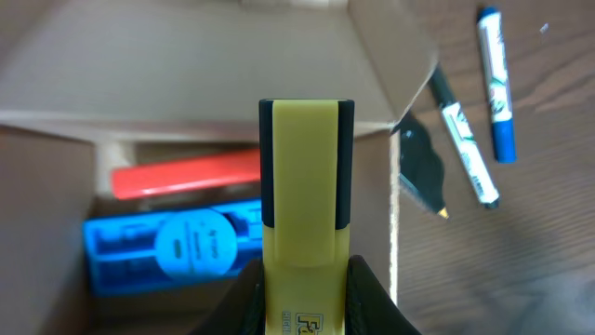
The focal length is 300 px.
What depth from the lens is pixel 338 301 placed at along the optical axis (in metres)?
0.081

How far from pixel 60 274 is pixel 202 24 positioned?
0.172 metres

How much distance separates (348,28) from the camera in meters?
0.203

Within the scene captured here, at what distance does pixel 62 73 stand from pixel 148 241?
0.116 meters

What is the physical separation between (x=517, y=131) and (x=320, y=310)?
0.969ft

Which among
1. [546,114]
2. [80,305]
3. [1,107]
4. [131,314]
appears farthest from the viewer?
[546,114]

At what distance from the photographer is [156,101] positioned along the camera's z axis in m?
0.139

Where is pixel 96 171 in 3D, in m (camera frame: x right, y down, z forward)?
(-0.148, 0.003, 0.218)

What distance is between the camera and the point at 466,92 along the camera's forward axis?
273 millimetres

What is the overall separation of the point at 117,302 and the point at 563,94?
1.431 ft

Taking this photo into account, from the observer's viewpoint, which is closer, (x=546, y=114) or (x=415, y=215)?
(x=415, y=215)

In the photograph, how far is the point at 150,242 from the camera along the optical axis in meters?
0.206

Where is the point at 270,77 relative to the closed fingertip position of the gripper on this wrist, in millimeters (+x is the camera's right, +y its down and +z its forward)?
(-14, -81, 64)

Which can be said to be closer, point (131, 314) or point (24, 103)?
point (24, 103)

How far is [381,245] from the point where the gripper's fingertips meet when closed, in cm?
8.5

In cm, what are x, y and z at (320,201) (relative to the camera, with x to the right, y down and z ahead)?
(0.5, 0.8, 7.6)

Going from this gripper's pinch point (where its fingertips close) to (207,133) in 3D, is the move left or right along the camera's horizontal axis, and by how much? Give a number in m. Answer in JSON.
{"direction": "left", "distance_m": 0.051}

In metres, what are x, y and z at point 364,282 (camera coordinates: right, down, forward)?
(0.016, 0.028, 0.075)

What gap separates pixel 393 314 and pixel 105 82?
15.4 cm

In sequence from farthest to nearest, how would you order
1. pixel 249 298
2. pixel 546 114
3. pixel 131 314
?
pixel 546 114
pixel 131 314
pixel 249 298

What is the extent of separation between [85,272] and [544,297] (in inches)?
15.79

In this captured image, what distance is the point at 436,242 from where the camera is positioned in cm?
27.1

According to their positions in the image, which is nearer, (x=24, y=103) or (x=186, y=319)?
(x=24, y=103)

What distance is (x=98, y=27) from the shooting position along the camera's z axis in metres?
0.170

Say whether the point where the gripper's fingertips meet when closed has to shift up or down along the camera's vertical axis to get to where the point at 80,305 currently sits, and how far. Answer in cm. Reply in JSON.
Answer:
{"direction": "down", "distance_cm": 5.6}

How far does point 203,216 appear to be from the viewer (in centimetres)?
20.4

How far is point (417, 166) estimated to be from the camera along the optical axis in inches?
9.79
